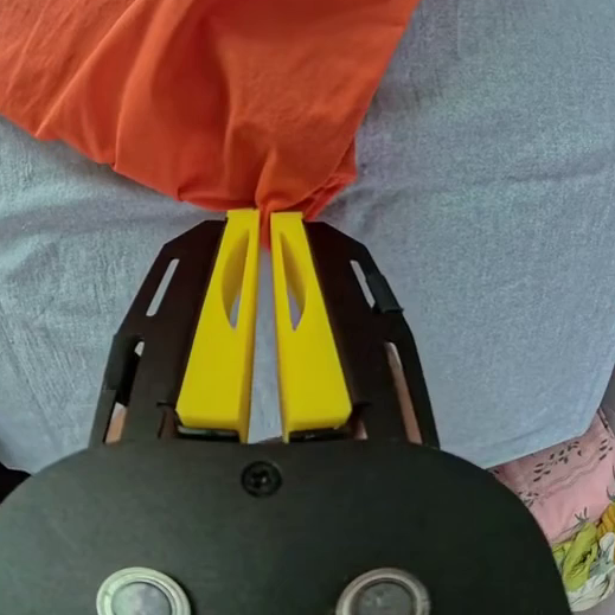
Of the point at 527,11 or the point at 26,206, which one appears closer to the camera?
the point at 527,11

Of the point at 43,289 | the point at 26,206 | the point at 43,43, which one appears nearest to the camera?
the point at 43,43

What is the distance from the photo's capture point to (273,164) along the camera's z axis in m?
0.126

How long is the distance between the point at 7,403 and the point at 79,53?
304 mm

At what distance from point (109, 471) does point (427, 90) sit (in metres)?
0.182

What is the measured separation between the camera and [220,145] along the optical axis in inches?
4.94

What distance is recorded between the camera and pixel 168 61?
10.0 centimetres

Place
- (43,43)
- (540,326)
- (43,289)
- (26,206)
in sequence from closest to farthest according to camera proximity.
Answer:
1. (43,43)
2. (26,206)
3. (43,289)
4. (540,326)

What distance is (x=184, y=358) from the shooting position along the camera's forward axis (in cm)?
7.2

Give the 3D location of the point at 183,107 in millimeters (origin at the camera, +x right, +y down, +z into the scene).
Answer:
(-51, -82, 114)

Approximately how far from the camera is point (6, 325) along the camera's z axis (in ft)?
0.609

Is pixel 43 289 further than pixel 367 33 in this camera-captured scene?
Yes

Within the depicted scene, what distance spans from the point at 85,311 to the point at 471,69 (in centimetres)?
26.0

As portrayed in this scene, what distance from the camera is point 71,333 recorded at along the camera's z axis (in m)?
0.187

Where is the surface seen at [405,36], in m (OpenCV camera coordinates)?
(0.052, -0.124, 0.119)

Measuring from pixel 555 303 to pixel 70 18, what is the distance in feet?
1.111

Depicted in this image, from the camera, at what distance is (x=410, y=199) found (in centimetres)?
15.8

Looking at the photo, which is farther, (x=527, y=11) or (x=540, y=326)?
(x=540, y=326)

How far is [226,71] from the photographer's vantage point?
0.357ft

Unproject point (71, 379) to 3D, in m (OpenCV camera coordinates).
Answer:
(-0.170, 0.063, 0.207)

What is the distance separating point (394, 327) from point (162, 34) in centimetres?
13.7

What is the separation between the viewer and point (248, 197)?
0.458 feet

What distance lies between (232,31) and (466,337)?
20.9 cm
